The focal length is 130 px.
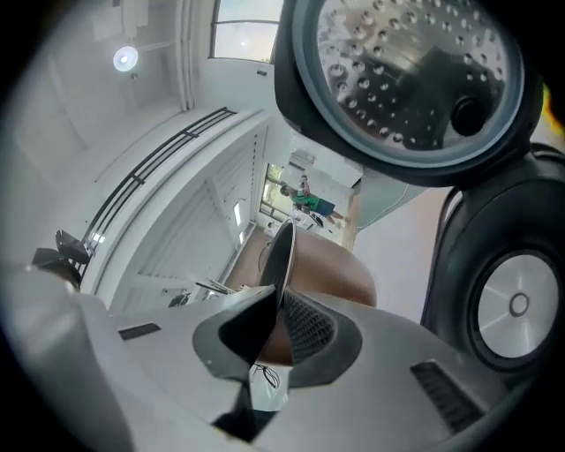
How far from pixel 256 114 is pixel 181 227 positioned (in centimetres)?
271.5

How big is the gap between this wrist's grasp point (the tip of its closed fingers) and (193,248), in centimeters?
338.1

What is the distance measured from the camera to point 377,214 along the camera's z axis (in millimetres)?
1525

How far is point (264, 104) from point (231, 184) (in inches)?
79.30

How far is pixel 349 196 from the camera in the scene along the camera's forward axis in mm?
3047

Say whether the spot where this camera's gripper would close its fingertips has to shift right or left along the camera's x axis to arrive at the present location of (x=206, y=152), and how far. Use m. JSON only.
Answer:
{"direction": "left", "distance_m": 1.103}

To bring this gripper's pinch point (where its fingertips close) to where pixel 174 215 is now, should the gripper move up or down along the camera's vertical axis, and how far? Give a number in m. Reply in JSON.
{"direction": "up", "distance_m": 0.153}

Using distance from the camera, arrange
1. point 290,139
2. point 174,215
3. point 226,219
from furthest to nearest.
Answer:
point 226,219, point 290,139, point 174,215

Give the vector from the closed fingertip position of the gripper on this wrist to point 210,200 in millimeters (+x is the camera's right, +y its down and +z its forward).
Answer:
(-1495, -532, 2477)

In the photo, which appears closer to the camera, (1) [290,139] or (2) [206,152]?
(2) [206,152]

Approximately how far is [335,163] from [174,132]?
357.8 cm

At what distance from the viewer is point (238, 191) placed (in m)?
3.810

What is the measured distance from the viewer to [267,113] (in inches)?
96.77

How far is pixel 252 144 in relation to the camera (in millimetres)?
3047

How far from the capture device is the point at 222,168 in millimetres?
2421

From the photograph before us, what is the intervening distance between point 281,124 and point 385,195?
8.546 ft

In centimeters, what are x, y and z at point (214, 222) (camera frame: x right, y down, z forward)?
(-174.2, -1.8, 319.7)

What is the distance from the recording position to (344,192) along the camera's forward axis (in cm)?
300.7

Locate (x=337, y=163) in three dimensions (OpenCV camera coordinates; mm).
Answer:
(1127, -1219, 2469)

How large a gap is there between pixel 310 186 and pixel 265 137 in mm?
1706

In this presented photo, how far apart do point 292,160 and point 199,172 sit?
2.066 meters

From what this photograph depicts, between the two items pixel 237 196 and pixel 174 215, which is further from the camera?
pixel 237 196

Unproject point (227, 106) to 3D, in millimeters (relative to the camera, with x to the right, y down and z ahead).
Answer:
(-1367, -2926, 2547)

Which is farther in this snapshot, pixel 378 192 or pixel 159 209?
pixel 378 192

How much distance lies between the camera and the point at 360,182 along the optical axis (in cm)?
266.6

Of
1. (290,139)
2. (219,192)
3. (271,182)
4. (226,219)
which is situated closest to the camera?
(219,192)

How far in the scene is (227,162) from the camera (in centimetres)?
246.5
